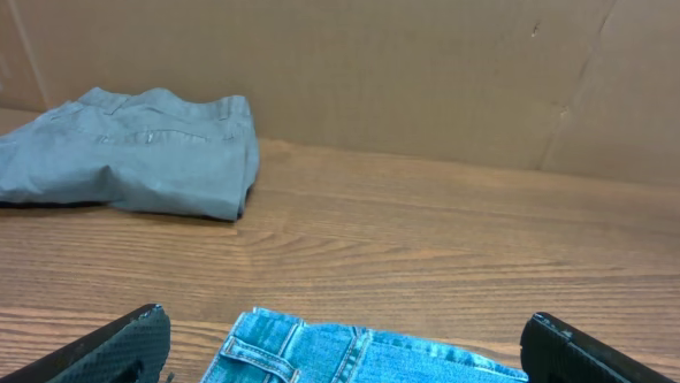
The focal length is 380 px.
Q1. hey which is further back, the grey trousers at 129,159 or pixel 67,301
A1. Probably the grey trousers at 129,159.

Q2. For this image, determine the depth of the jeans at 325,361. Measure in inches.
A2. I'd estimate 10.5 in.

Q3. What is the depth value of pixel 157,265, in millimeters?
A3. The camera is 337 mm from pixel 157,265.

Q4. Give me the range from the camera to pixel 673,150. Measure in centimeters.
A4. It's about 61.7 cm away.

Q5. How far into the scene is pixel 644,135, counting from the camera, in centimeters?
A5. Estimated at 60.3 cm.

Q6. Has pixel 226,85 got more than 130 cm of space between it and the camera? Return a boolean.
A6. False

